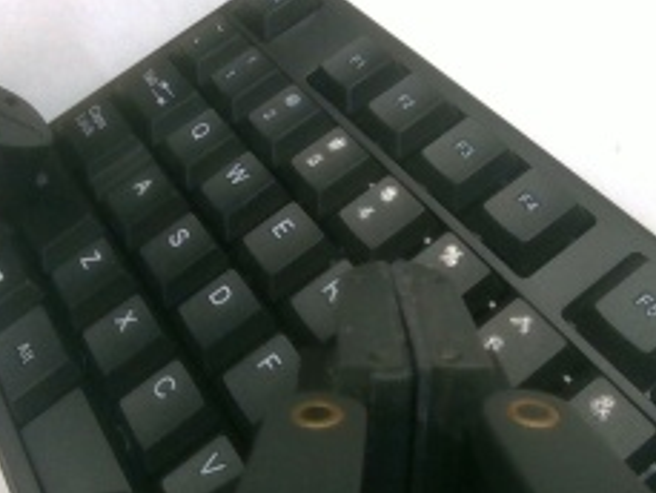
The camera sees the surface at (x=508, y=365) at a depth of 0.106 meters.
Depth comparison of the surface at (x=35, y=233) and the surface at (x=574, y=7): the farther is the surface at (x=574, y=7).
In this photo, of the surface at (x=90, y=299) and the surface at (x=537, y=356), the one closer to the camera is the surface at (x=537, y=356).
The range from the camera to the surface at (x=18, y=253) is 0.146 meters.
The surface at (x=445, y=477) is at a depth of 0.076 meters.
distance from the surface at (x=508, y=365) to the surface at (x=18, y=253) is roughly 0.112 meters
